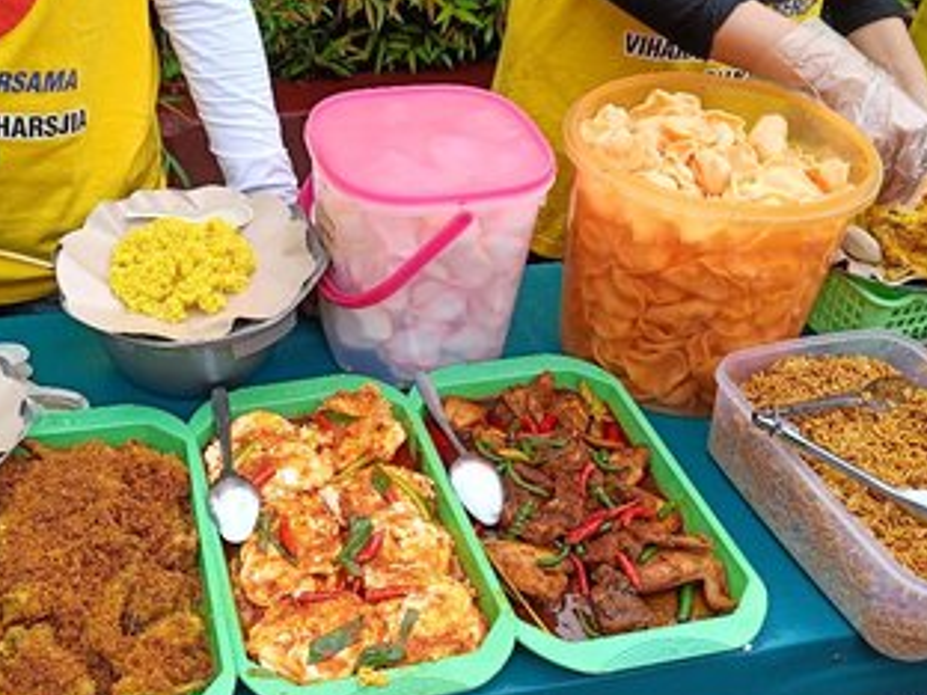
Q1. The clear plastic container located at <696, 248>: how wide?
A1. roughly 1.0 ft

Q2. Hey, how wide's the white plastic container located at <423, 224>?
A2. roughly 0.8 ft

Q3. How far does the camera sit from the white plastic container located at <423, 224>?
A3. roughly 4.6 ft

